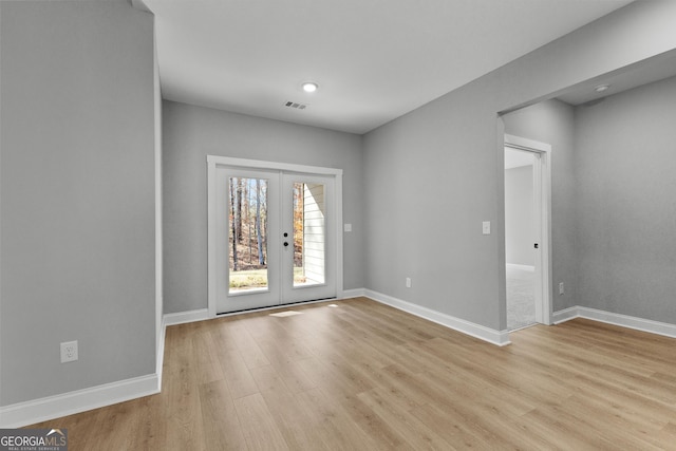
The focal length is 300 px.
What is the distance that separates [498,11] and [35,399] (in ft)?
13.5

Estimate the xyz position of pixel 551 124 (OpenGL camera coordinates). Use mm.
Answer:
(2756, 1306, -3834)

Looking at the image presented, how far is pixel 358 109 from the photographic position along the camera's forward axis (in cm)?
408

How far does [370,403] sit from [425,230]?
8.06 ft

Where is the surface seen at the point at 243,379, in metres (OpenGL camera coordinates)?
(-0.75, -1.23, -2.37)

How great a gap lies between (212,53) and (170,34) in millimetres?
359

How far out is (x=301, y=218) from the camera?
4.67m

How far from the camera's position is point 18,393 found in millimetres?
1842

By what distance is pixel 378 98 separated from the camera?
376cm

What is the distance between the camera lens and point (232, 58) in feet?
9.28

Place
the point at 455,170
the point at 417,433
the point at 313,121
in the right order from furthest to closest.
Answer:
the point at 313,121, the point at 455,170, the point at 417,433

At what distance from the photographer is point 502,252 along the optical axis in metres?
3.08

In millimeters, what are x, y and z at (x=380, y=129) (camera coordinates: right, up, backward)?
(690, 1551, -4801)

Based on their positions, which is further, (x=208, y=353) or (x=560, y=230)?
(x=560, y=230)

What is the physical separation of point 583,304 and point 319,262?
3.69m

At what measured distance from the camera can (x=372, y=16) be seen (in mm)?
2264

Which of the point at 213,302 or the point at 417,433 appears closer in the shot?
the point at 417,433

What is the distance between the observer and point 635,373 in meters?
2.42

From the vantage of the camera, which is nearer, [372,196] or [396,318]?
[396,318]

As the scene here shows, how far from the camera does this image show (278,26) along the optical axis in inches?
93.7

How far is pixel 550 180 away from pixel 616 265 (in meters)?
1.31

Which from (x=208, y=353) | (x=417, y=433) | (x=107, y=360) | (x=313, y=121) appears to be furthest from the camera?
(x=313, y=121)

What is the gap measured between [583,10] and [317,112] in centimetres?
289
